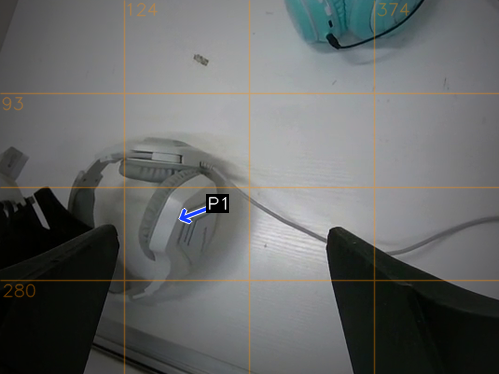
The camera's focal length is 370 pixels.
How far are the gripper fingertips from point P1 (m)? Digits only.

0.233

